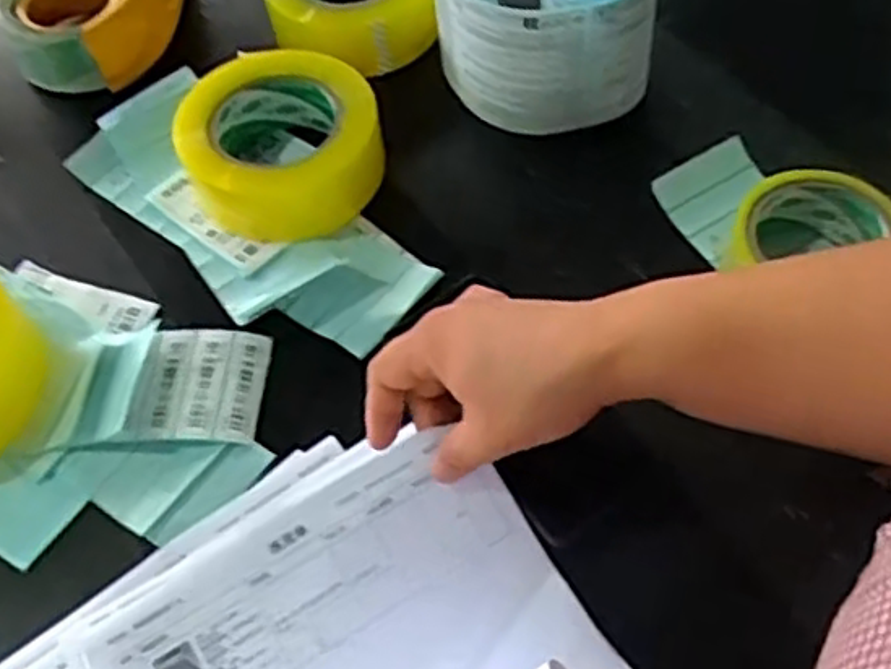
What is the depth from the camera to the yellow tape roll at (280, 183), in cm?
61.6
